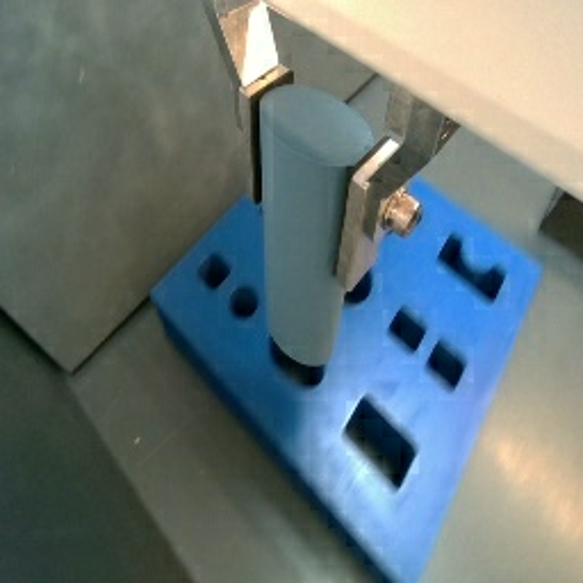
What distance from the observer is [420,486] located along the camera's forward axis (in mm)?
224

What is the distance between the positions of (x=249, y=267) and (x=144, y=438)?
5.15 inches

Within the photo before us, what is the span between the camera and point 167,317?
27.2cm

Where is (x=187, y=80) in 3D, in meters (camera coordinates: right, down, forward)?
(-0.091, -0.151, 0.334)

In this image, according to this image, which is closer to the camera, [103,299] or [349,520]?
[349,520]

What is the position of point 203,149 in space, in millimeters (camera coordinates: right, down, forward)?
(-79, -106, 348)

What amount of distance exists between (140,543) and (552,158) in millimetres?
253

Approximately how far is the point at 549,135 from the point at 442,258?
0.282 m

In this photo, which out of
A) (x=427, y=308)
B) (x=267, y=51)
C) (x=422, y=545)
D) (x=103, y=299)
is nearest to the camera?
(x=267, y=51)

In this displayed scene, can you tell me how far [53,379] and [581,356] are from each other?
1.501 ft

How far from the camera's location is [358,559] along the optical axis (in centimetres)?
24.1

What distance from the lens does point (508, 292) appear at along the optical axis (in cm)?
28.9

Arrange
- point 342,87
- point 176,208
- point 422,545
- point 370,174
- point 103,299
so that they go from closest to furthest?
1. point 370,174
2. point 422,545
3. point 103,299
4. point 176,208
5. point 342,87

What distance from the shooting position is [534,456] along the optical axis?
284 mm

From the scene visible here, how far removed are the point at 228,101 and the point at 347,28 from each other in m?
0.307

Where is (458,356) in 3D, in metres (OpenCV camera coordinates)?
(0.130, 0.035, 0.264)

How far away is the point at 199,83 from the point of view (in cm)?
34.0

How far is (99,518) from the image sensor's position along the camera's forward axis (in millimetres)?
210

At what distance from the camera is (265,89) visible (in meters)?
0.128

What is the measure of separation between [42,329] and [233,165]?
20.4cm

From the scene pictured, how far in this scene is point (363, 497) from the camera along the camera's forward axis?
22.1cm

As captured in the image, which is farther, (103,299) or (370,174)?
(103,299)

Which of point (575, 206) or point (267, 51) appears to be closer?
point (267, 51)
